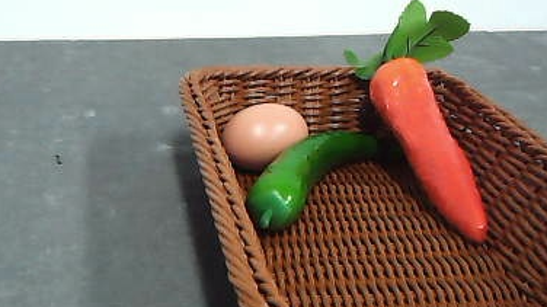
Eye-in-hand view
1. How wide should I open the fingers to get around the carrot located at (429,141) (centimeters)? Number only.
2.9
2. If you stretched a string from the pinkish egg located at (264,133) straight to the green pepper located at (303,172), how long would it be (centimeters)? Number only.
5.0
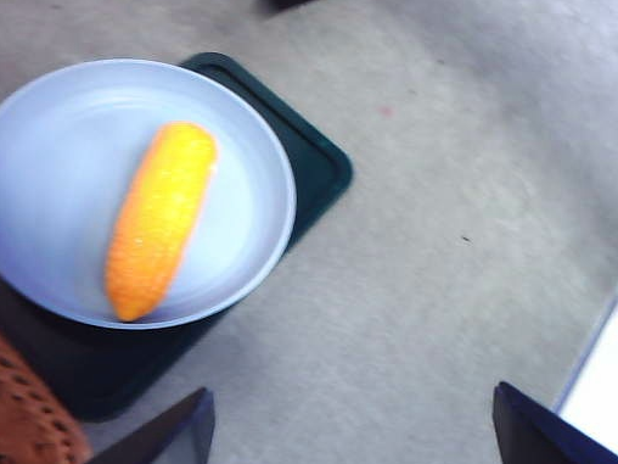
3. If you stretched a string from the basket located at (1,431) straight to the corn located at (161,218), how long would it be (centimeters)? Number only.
14.6
